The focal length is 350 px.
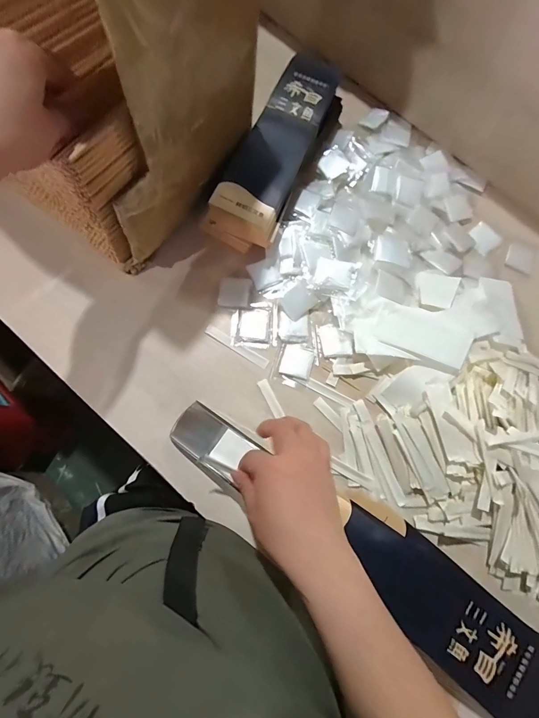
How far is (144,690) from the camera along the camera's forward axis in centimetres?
18.7

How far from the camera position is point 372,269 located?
0.451 meters

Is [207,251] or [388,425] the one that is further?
[207,251]

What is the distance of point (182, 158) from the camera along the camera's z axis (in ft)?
1.201

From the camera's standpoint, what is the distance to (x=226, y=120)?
1.311 ft

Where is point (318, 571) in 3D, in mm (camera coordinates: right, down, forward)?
(37, 161, 263)

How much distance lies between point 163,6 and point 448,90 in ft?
1.363

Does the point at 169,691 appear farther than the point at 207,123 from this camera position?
No

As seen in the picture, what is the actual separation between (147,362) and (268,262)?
8.03 inches

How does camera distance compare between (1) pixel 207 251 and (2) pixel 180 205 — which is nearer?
(2) pixel 180 205

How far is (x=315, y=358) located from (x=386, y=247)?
0.562 ft

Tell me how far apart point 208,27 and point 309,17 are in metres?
0.380

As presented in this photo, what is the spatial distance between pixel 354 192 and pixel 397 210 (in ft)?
0.213

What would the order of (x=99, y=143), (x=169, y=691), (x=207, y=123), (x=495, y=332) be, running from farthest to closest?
(x=495, y=332), (x=207, y=123), (x=99, y=143), (x=169, y=691)

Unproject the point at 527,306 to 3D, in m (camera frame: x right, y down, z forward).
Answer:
(0.360, -0.074, 0.483)

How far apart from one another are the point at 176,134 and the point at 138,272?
0.590 ft

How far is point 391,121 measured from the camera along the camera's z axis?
0.534 meters

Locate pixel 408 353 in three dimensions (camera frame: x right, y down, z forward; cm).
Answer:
(16.6, -0.7, 41.6)

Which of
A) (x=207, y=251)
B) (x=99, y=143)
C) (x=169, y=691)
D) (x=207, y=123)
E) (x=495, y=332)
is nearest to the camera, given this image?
(x=169, y=691)

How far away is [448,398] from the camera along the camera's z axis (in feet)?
1.320

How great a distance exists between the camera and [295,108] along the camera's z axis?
0.457 meters

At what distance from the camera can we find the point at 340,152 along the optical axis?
1.635 feet

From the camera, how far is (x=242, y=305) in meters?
0.455
